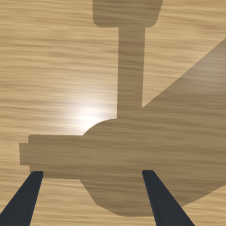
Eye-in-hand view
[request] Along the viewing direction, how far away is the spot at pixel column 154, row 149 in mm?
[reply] ~149 millimetres.
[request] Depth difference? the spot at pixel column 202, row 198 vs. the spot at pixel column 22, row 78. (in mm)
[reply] ~23 millimetres.
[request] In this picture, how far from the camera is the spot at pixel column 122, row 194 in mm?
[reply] ~155 millimetres.
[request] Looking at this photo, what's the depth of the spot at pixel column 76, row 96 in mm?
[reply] ~139 millimetres.
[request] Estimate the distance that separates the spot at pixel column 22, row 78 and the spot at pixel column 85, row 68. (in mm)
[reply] ~42 millimetres.
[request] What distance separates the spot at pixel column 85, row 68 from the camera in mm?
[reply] ~136 millimetres.
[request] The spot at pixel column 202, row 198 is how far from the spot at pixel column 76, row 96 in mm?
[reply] ~118 millimetres.
